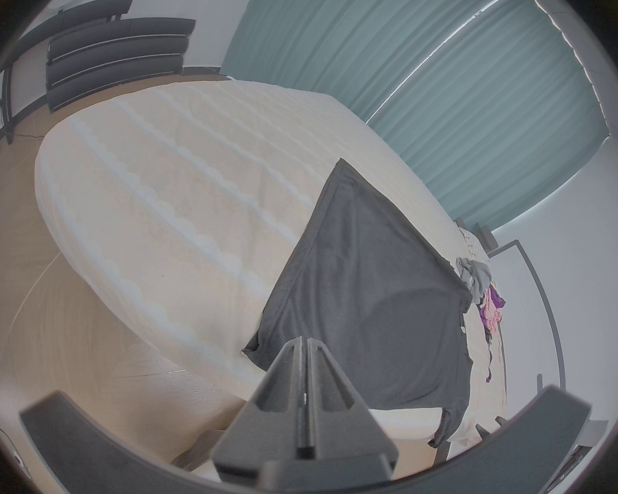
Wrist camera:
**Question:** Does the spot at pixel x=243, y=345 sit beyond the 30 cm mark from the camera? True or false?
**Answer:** false

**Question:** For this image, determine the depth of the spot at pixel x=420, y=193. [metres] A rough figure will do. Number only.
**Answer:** 0.85

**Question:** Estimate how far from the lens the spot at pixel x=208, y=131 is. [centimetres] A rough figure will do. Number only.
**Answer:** 22

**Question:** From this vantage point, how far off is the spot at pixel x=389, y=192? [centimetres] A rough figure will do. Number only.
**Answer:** 51

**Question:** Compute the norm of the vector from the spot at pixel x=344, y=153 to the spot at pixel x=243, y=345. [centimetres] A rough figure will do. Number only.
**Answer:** 50

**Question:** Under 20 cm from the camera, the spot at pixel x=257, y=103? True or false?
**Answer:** false

